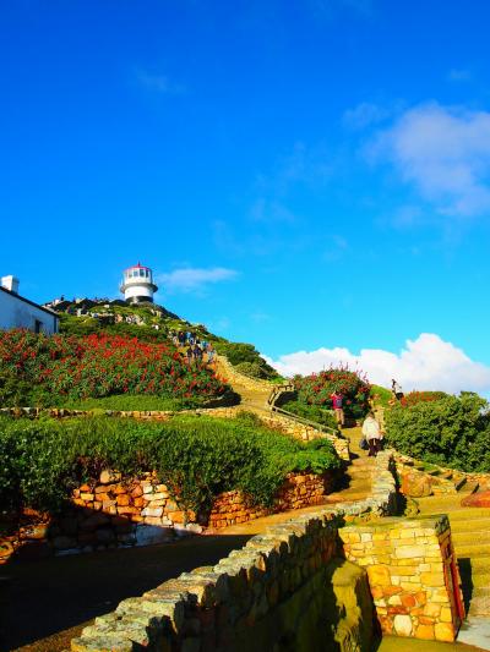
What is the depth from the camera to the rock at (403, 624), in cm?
768.8
